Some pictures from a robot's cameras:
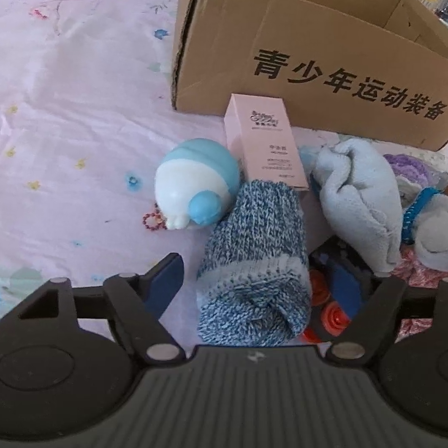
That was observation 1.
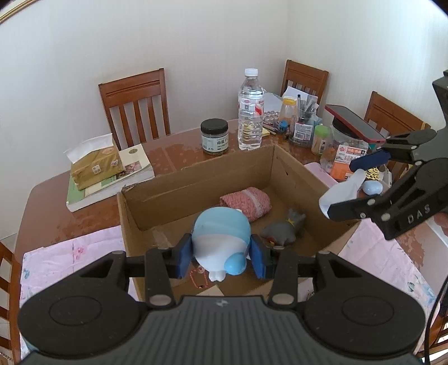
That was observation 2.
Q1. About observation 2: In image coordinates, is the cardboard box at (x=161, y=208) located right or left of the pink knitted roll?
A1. left

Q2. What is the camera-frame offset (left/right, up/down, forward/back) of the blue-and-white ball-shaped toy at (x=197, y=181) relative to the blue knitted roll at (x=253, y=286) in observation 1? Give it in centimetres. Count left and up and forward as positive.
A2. [+2.8, +4.3, +2.8]

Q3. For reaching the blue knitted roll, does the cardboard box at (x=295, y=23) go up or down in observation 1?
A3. down

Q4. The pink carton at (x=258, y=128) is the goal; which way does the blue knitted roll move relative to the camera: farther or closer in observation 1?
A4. farther

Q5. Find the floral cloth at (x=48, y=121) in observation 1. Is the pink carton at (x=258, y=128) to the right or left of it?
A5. right

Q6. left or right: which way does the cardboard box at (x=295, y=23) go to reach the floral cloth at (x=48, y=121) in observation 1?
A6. left

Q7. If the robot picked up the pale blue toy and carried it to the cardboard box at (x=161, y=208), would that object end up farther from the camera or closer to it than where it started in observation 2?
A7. farther

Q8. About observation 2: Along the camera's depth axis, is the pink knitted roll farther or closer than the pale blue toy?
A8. farther

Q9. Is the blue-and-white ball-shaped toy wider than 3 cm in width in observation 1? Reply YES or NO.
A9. YES

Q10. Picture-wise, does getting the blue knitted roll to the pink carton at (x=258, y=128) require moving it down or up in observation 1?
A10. up

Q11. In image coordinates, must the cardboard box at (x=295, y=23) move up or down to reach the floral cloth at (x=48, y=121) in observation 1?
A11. down

